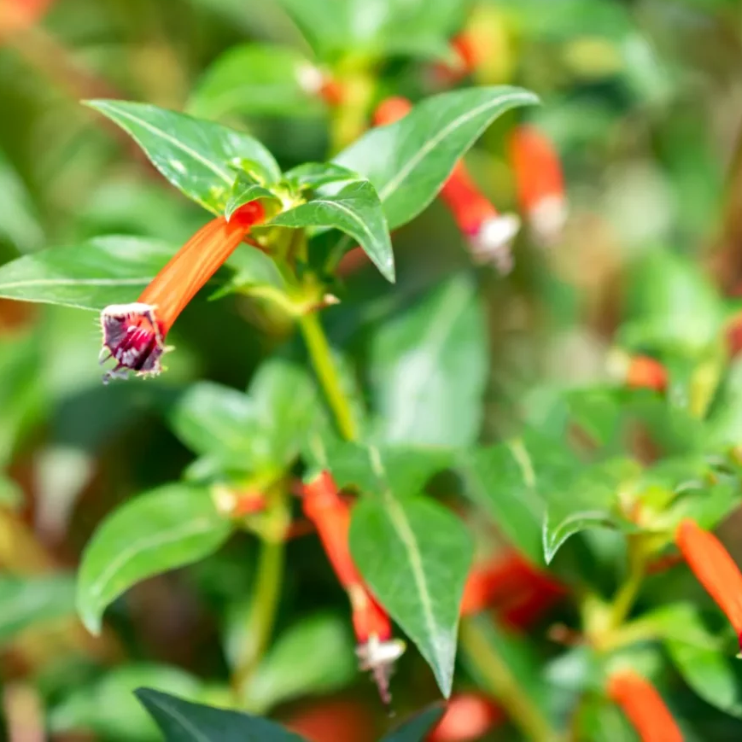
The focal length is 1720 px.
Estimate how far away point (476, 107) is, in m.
0.18
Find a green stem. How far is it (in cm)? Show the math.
Position in the image: (261, 610)
Opposite edges: (242, 702), (278, 537)
Span in pixels = sqrt((278 - 242)^2 + (702 - 537)^2) = 169 px
Real span ≈ 2.1 cm
Depth = focal length * real span / span in pixels = 1720 * 2.1 / 169 = 21.4 cm
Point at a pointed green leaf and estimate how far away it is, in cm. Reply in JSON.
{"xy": [76, 273], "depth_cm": 18.0}
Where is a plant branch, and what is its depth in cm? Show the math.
Position in the image: (328, 374)
Opposite edges: (306, 313), (352, 441)
Span in pixels = sqrt((352 - 306)^2 + (441 - 313)^2) = 136 px
Real span ≈ 1.5 cm
Depth = focal length * real span / span in pixels = 1720 * 1.5 / 136 = 19.0 cm
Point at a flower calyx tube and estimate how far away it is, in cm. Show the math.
Position in the image: (351, 581)
Opposite edges: (314, 476), (389, 700)
Span in pixels = sqrt((389 - 314)^2 + (700 - 476)^2) = 236 px
Real span ≈ 2.6 cm
Depth = focal length * real span / span in pixels = 1720 * 2.6 / 236 = 18.9 cm
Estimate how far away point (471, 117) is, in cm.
18.2
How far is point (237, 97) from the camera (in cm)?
21.9
